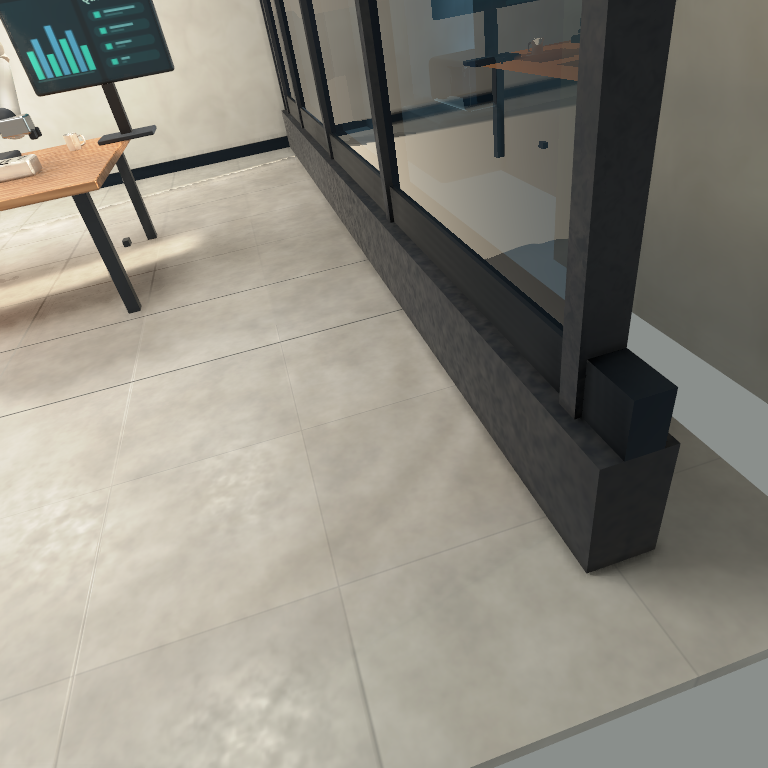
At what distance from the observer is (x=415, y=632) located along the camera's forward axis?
1.32m

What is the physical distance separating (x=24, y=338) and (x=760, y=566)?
3.50 metres

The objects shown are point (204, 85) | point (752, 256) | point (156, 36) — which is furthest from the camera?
point (204, 85)

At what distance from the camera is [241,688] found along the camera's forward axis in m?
1.27

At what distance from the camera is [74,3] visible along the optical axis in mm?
3143

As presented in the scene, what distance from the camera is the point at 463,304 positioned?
6.008ft

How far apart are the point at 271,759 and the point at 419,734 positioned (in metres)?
0.32

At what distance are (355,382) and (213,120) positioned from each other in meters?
4.93

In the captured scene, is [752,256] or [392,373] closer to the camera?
[752,256]

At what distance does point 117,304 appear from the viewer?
3.23m

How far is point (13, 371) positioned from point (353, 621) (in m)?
2.37

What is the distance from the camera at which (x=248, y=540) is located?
163.2 cm

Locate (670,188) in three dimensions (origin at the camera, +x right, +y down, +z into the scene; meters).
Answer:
(1.027, -0.701, 1.922)

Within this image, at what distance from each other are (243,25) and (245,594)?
5.89 metres

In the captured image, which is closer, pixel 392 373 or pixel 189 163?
pixel 392 373

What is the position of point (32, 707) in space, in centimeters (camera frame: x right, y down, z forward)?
(-86.1, 79.3, 131.3)

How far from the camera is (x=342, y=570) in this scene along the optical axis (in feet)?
4.91

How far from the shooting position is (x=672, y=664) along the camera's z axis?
1179mm

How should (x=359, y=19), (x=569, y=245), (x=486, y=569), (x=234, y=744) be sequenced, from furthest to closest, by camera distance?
(x=359, y=19) > (x=486, y=569) > (x=234, y=744) > (x=569, y=245)

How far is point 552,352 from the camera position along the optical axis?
53.27 inches

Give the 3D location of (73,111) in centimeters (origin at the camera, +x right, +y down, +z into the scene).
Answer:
(-316.2, -277.5, 545.7)

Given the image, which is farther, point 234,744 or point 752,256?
point 752,256

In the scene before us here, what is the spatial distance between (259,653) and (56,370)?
2026 mm
